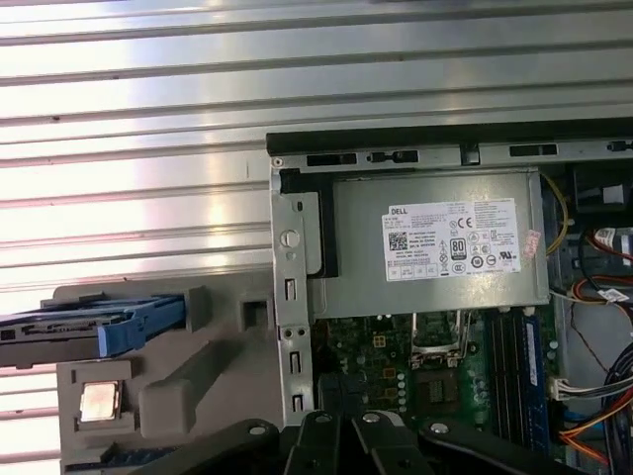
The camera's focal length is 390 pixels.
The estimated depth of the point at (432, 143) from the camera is 21 centimetres.
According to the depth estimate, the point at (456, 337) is 36 centimetres from the camera.
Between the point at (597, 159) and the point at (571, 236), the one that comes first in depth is the point at (597, 159).
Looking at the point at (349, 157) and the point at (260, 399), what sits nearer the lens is the point at (349, 157).
